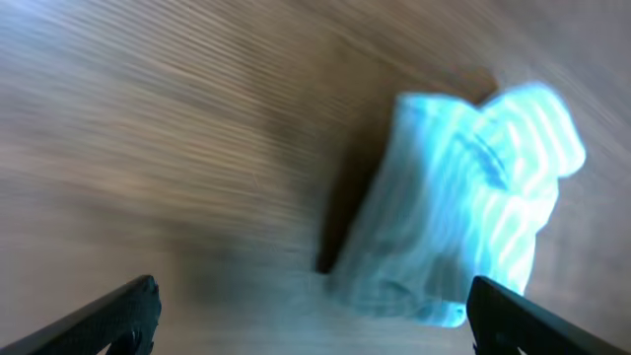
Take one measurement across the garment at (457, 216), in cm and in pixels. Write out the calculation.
Real size ~ 14.3 cm
Opposite edges: (418, 319), (505, 93)
Size in the image = sqrt((505 - 418)**2 + (319 - 93)**2) = 242 px
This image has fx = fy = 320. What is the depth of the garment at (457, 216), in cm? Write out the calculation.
Depth = focal length * real size / size in the image = 320 * 14.3 / 242 = 18.9 cm
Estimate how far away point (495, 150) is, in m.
0.186
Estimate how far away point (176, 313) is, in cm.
16.6
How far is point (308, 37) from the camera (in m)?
0.136
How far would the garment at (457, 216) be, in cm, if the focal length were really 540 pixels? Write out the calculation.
Depth = focal length * real size / size in the image = 540 * 14.3 / 242 = 31.9 cm
